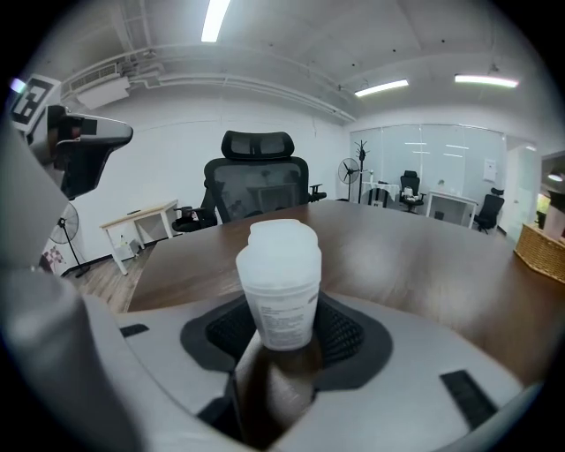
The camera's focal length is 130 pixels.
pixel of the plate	can't see any plate
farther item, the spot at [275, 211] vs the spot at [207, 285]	the spot at [275, 211]
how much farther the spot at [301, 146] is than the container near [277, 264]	2.9 m
